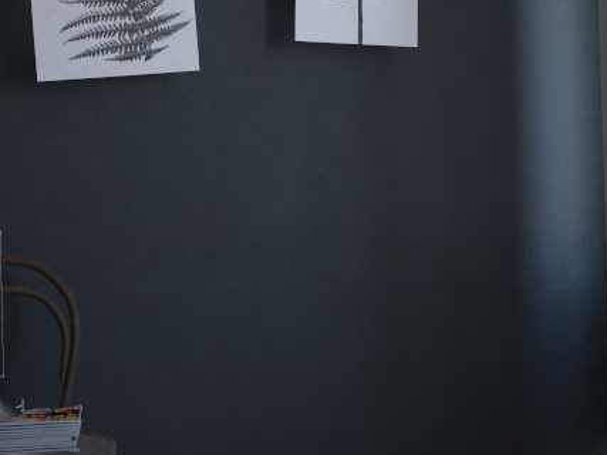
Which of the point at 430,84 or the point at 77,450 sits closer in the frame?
the point at 77,450

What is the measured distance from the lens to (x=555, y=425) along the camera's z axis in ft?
13.7

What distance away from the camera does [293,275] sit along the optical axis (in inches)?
152

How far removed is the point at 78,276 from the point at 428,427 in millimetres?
1216

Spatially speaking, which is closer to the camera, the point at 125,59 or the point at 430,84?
the point at 125,59

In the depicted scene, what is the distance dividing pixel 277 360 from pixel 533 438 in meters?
0.94

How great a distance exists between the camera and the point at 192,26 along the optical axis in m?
3.65

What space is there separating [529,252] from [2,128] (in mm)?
1735

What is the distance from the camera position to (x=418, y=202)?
401cm

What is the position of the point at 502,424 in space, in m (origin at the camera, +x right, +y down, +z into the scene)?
(0.65, 0.64, 4.12)

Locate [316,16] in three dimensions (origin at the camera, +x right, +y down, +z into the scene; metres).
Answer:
(0.04, -0.63, 3.76)

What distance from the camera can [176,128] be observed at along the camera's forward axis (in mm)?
3734

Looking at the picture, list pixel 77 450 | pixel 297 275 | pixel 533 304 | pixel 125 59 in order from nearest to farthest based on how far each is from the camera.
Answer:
pixel 77 450, pixel 125 59, pixel 297 275, pixel 533 304

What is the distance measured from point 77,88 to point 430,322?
1.32 metres

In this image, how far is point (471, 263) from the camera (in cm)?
407

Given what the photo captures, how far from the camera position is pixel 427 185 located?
13.2 feet

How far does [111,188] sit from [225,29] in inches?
23.2

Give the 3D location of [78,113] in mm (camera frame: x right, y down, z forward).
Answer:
(-645, -330, 3635)

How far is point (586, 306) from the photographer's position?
166 inches

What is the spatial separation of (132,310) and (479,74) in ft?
4.44

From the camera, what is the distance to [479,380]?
13.4ft

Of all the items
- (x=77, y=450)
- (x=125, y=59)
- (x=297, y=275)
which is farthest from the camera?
(x=297, y=275)

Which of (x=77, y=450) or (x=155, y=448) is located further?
(x=155, y=448)
